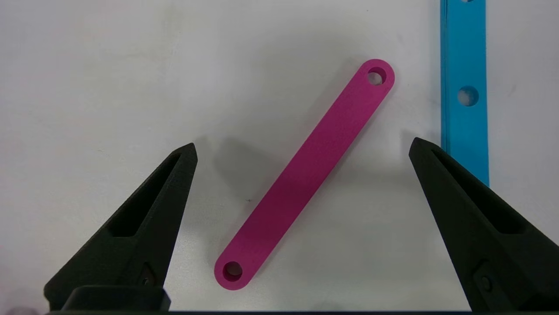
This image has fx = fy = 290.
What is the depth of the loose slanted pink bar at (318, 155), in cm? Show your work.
True span ≈ 12.8 cm
Edges: (221, 286), (387, 63)
Span in the image = √((387 − 221)² + (286 − 63)²) = 278 px
Depth = focal length × true span / span in the image = 290 × 12.8 / 278 = 13.4 cm
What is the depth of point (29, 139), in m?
0.14
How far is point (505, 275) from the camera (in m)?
0.07
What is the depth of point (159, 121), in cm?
14.0
